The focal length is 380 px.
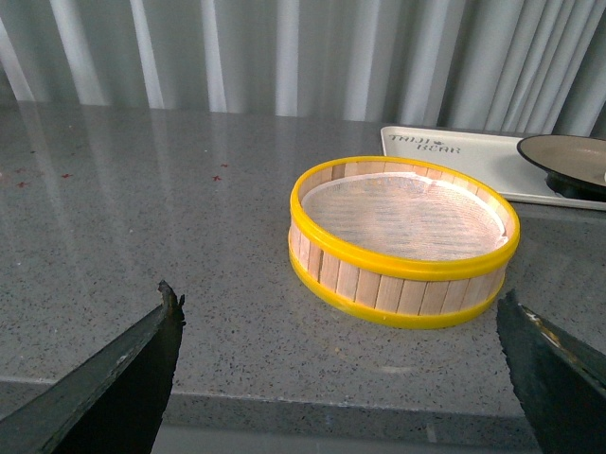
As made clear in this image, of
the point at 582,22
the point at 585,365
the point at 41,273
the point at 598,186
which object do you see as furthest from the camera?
the point at 582,22

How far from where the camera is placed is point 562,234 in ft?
1.505

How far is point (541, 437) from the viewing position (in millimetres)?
84

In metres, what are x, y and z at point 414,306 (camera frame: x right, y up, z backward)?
(0.089, -0.059, -0.300)

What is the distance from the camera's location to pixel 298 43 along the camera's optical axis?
72.8 centimetres

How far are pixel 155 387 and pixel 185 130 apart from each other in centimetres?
70.1

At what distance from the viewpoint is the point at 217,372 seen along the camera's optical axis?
269mm

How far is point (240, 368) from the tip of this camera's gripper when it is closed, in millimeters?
195

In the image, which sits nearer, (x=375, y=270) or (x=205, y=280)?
(x=375, y=270)

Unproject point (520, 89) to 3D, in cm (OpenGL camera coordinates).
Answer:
(43.8, 29.0, -75.3)

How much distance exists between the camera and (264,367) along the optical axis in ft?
0.899

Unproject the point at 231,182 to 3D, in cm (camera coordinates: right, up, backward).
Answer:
(-10.0, 7.3, -53.4)

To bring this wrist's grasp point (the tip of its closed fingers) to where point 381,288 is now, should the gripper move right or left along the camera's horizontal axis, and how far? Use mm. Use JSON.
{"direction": "right", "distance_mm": 53}

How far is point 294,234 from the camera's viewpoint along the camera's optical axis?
351 mm

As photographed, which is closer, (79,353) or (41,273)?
(79,353)

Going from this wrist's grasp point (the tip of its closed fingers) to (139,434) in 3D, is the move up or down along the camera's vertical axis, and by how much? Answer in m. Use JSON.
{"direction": "down", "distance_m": 0.021}

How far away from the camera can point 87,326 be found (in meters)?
0.298

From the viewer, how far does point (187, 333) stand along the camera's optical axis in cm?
29.8

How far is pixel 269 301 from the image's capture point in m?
0.332

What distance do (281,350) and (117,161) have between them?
443 millimetres

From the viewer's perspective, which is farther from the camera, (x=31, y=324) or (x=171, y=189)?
(x=171, y=189)

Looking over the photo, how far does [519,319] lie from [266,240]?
33.5 cm

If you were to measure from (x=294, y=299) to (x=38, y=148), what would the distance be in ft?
1.765

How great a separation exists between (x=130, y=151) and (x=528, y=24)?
0.743m

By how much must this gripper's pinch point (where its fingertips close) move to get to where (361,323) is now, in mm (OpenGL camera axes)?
(40, -54, -213)

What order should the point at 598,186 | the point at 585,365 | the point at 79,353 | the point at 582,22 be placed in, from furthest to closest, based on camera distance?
the point at 582,22 → the point at 598,186 → the point at 79,353 → the point at 585,365

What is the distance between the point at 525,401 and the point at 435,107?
2.612ft
